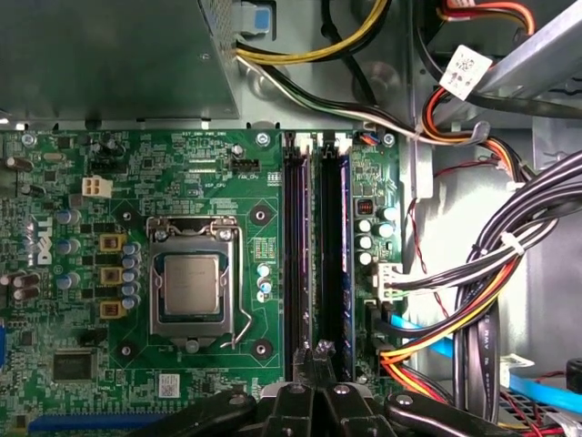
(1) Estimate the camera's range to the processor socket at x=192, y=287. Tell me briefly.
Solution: About 19.7 centimetres from the camera.
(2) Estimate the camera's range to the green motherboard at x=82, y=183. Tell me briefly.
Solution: About 20.3 centimetres from the camera.
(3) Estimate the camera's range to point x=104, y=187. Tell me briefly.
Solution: About 19.6 centimetres from the camera.
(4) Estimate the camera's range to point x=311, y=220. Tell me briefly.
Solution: About 20.3 centimetres from the camera.
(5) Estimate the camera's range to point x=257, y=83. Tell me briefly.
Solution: About 21.8 centimetres from the camera.
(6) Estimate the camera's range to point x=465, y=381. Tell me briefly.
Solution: About 15.8 centimetres from the camera.
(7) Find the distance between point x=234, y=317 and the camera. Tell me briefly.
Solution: 19.9 centimetres.
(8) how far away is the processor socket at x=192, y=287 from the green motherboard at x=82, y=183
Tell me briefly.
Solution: About 8.7 centimetres.
